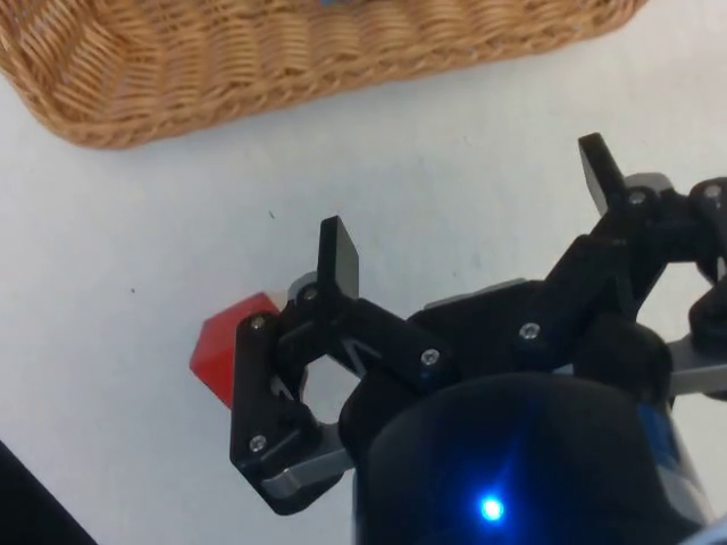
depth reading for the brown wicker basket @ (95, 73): 35 cm
